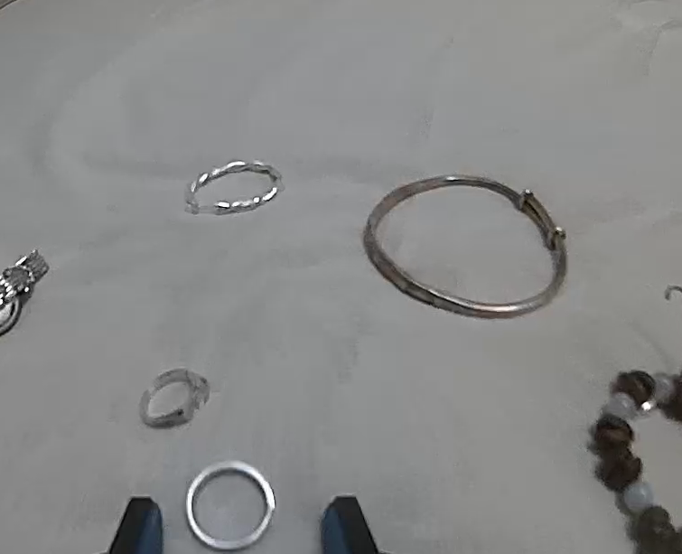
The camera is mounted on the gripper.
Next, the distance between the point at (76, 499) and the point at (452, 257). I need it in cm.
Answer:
13.0
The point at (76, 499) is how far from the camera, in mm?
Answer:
118
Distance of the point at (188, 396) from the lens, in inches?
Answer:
5.5
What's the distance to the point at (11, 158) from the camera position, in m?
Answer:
0.256
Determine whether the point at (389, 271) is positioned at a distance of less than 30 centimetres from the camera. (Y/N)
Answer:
Y
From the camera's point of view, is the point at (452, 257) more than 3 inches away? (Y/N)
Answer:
Y
